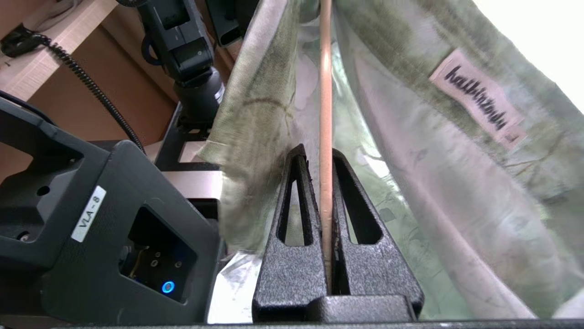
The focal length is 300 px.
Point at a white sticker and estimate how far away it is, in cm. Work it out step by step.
Position in the image: (90, 211)
Edge pixels: (75, 240), (102, 188)
Span in the image = sqrt((102 - 75)**2 + (240 - 188)**2) = 59 px
Physical span ~ 4.0 cm
Distance = focal length * physical span / span in the image = 300 * 4.0 / 59 = 20.3 cm
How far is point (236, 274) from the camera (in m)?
0.397
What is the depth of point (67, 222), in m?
0.199
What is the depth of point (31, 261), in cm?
17.6
